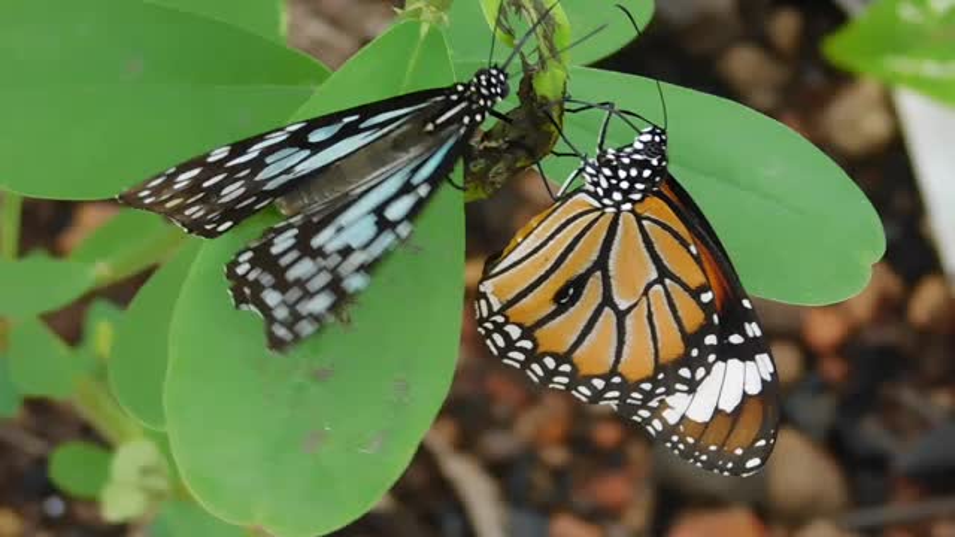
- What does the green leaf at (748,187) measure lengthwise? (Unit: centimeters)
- approximately 4.0 cm
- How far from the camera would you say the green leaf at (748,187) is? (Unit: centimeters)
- approximately 23.0 cm
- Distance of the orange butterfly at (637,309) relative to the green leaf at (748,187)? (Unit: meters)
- approximately 0.020 m
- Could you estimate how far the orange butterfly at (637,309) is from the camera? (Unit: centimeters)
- approximately 23.8 cm
